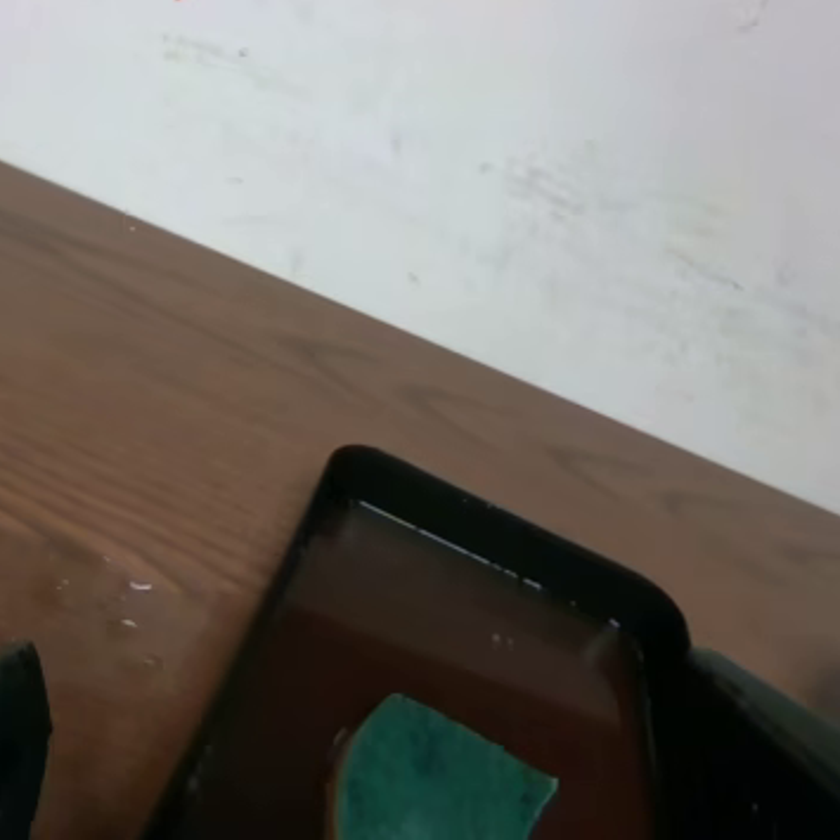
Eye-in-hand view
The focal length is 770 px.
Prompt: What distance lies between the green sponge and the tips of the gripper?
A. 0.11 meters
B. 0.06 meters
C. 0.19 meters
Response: C

